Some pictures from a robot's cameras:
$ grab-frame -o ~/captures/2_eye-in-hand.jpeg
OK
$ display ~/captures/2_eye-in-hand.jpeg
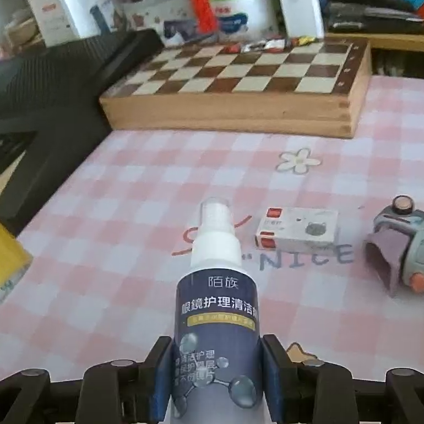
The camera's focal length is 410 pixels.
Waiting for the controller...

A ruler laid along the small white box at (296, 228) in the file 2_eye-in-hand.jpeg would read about 0.054 m.
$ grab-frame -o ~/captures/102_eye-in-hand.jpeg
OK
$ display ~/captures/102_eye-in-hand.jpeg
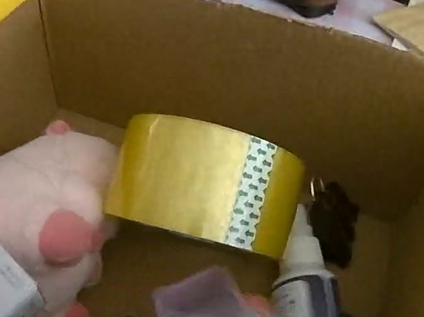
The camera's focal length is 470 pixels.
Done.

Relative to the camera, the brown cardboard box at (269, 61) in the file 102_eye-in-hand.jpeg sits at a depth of 0.207 m.
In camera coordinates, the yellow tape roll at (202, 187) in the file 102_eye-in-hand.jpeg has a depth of 0.171 m.
